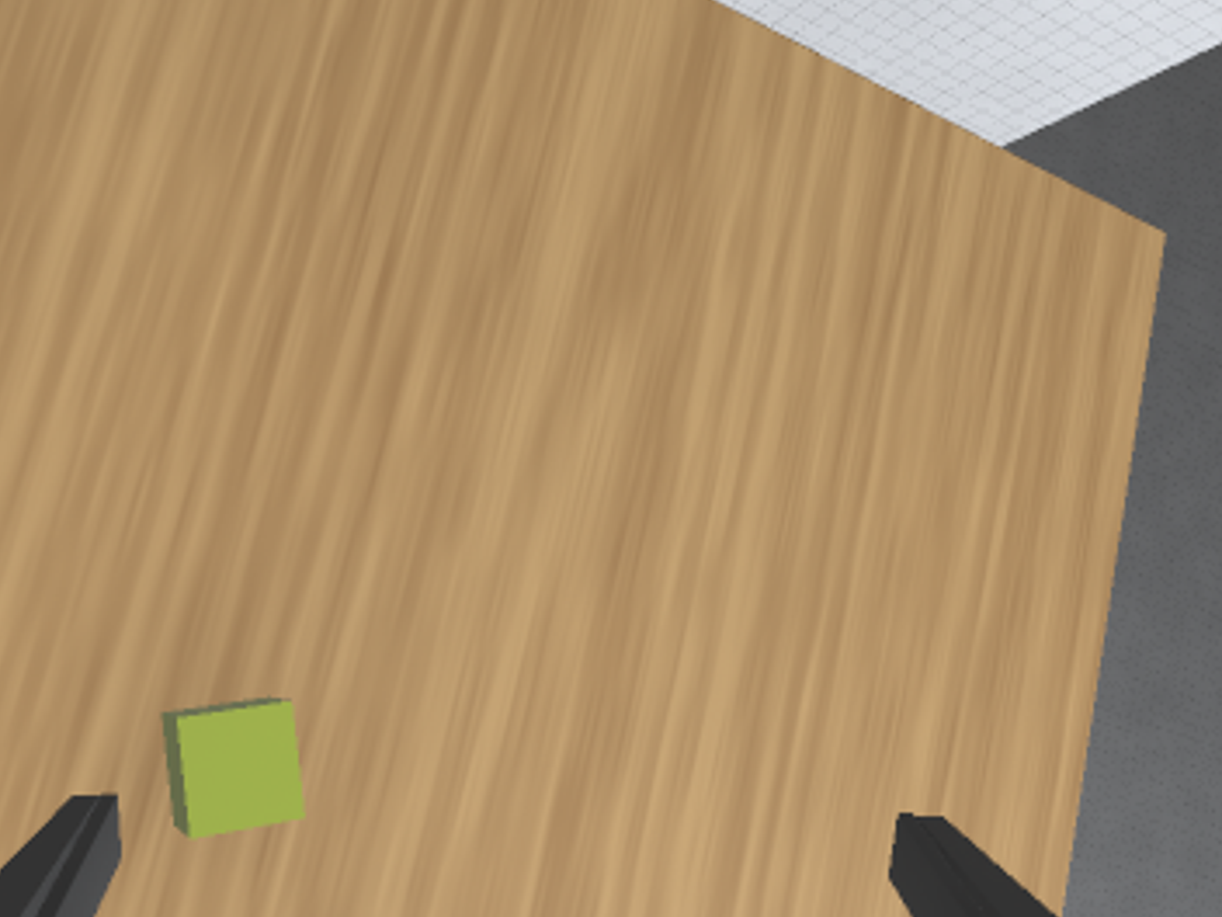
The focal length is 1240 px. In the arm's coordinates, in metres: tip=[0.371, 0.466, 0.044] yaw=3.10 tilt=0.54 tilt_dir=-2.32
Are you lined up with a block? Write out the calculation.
Block: pixel (234, 765)
Going straight down, the gripper lands at: (288, 758)
Error right in the picture ≈ -0.013 m
Error up in the picture ≈ -0.002 m
Picture right, in the arm's axes = (cos(yaw), sin(yaw)) = (cos(3.10), sin(3.10)) = (-0.999, 0.042)
Picture up, in the arm's axes = (-sin(yaw), cos(yaw)) = (-0.042, -0.999)
Move = error right · picture right + error up · picture up = -0.013 · (-0.999, 0.042) + (-0.002) · (-0.042, -0.999) = (0.013, 0.001) m
Goal = tip + move = (0.371, 0.466) + (0.013, 0.001) = (0.384, 0.467) m
Distance to move = √(0.013² + 0.001²) = 0.013 m
Lined up (within 0.02 m)? 0.013 < 0.02, so yes
